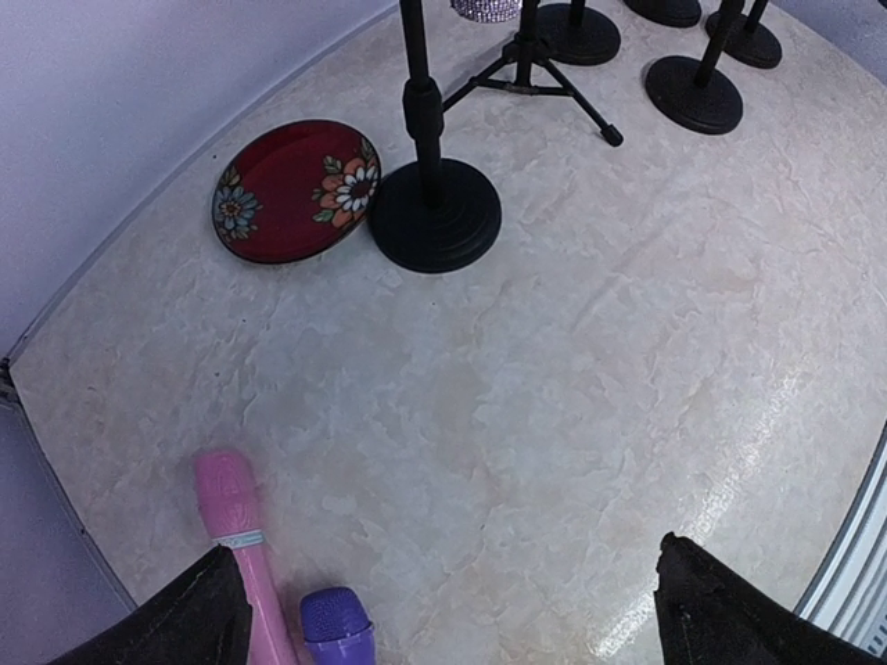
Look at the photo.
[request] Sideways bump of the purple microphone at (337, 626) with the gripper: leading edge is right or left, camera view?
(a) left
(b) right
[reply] (a) left
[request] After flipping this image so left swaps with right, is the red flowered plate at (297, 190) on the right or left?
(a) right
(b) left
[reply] (a) right
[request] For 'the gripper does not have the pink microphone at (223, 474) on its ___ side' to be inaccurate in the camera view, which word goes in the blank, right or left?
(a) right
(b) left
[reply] (b) left
